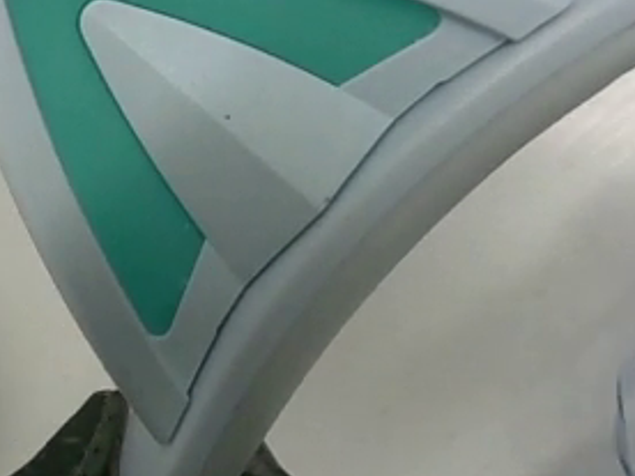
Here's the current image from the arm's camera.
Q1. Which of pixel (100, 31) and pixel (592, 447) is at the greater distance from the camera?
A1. pixel (592, 447)

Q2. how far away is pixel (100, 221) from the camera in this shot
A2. 8.5 cm

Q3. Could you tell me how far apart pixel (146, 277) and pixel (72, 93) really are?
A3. 1.9 cm

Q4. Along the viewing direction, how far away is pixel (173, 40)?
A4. 8.3 cm

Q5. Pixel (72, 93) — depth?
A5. 8.3 cm

